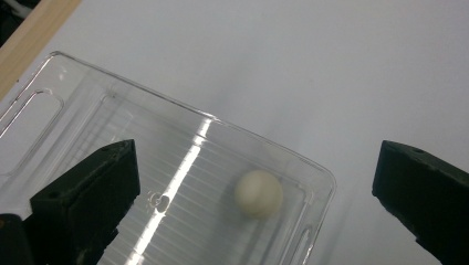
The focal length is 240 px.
* **true width of the cream-white smooth round ball located at column 258, row 190:** 4 cm.
* **the cream-white smooth round ball located at column 258, row 190 z distance from camera:** 20 cm.
